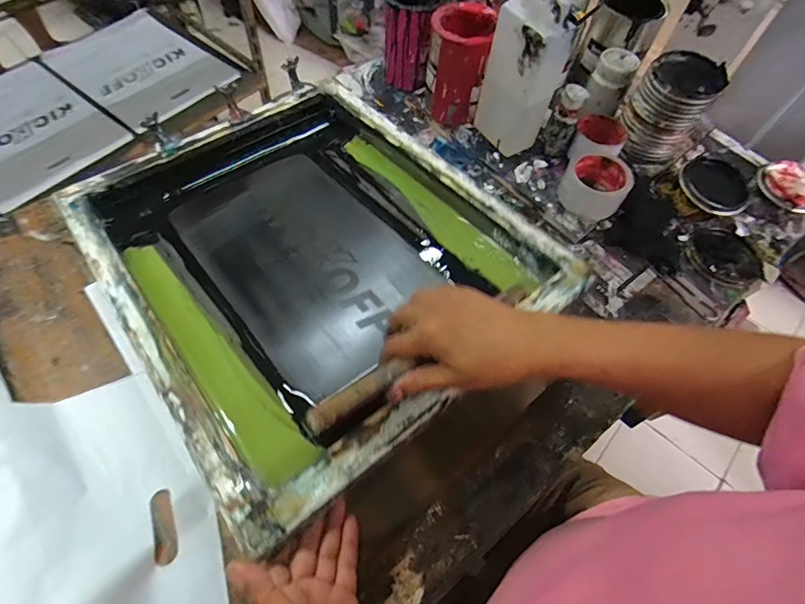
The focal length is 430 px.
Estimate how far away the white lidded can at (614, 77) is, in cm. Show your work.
Opposite edges: (617, 47), (583, 116)
Actual span ≈ 12.5 cm
Apparent span = sqrt((617 - 583)^2 + (116 - 47)^2) = 77 px
Depth = focal length * actual span / apparent span = 430 * 12.5 / 77 = 69.8 cm
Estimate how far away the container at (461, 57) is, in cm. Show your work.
Opposite edges: (469, 1), (440, 125)
Actual span ≈ 20.4 cm
Apparent span = sqrt((469 - 440)^2 + (125 - 1)^2) = 127 px
Depth = focal length * actual span / apparent span = 430 * 20.4 / 127 = 69.1 cm
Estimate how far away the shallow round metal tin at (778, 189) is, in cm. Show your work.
Opposite edges: (787, 160), (787, 210)
Actual span ≈ 8.2 cm
Apparent span = 210 - 160 = 50 px
Depth = focal length * actual span / apparent span = 430 * 8.2 / 50 = 70.5 cm
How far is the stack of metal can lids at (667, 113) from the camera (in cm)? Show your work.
Opposite edges: (704, 55), (625, 159)
Actual span ≈ 20.2 cm
Apparent span = sqrt((704 - 625)^2 + (159 - 55)^2) = 131 px
Depth = focal length * actual span / apparent span = 430 * 20.2 / 131 = 66.3 cm
